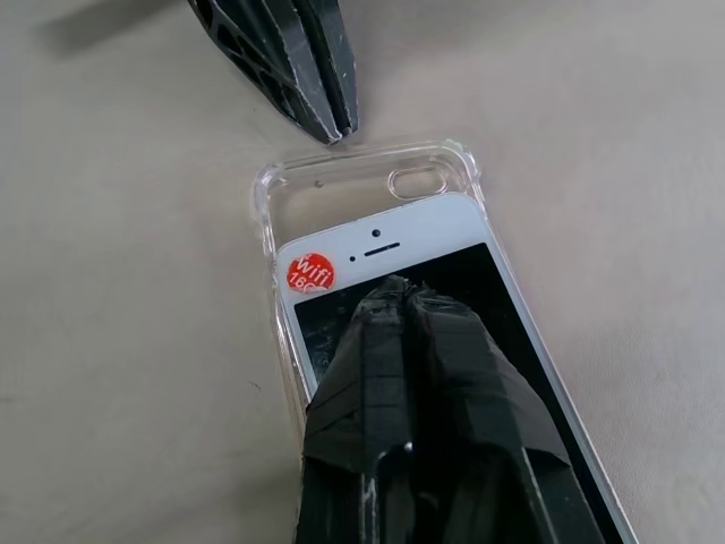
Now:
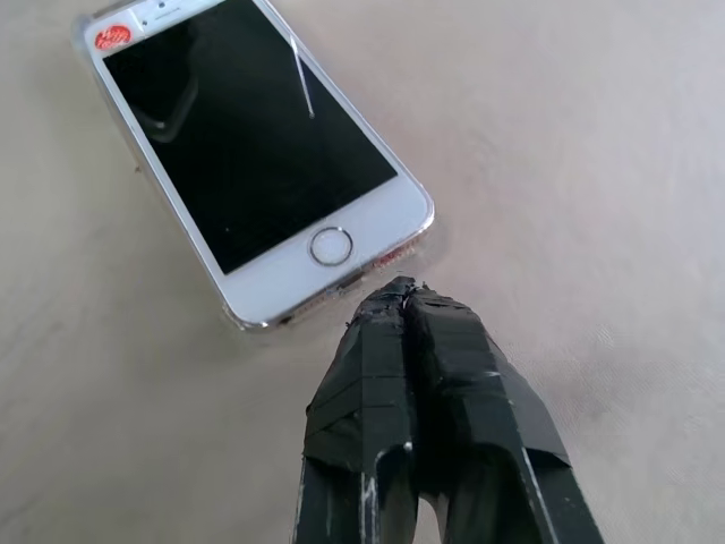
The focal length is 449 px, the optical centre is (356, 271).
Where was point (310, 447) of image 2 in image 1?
on the gripper
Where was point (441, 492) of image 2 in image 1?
on the gripper
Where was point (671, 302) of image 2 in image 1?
out of view
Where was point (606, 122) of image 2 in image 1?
out of view
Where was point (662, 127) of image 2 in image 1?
out of view
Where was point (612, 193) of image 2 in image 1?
out of view
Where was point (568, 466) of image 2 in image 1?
on the gripper
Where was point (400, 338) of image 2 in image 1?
on the gripper
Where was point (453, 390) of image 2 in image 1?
on the gripper
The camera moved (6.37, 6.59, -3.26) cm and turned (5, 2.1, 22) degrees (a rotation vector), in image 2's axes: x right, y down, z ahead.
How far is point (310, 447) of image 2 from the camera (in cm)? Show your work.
Same point in image 1: it moves with the camera, so can't triangulate
Depth by eye ≈ 6.0 cm
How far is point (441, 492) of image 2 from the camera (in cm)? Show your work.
Same point in image 1: it moves with the camera, so can't triangulate
Depth by eye ≈ 6.3 cm
